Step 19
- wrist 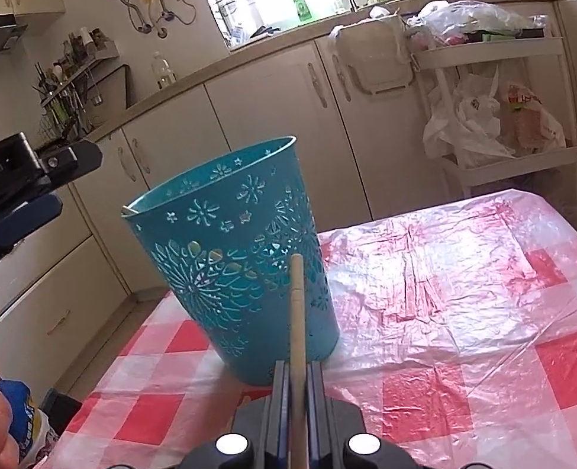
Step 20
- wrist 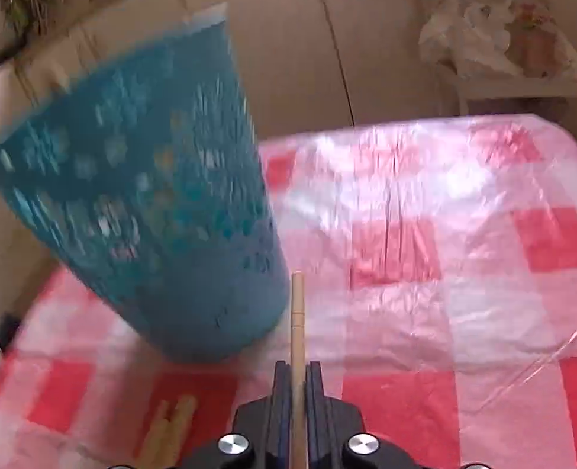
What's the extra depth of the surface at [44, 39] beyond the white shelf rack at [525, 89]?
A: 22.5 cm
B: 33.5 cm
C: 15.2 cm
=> B
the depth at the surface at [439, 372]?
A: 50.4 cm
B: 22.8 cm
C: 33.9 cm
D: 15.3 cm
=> D
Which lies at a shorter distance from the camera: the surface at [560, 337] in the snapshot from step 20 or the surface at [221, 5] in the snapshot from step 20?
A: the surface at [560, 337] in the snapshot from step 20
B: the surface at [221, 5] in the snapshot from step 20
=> A
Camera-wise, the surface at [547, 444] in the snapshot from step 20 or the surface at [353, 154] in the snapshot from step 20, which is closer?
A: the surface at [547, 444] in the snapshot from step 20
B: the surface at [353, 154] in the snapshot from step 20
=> A
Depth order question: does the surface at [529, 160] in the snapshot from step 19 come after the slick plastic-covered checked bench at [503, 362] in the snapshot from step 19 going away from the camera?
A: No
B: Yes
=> B
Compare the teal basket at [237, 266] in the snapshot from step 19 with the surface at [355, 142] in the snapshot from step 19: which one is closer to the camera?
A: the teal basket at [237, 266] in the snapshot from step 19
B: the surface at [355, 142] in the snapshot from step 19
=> A
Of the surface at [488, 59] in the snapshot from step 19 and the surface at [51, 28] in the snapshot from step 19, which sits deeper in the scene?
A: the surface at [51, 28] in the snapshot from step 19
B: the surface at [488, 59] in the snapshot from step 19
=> A
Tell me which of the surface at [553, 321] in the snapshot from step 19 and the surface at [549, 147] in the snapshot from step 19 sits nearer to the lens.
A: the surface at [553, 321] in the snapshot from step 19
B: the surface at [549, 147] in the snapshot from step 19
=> A
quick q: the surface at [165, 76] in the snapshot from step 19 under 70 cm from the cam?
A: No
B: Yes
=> A
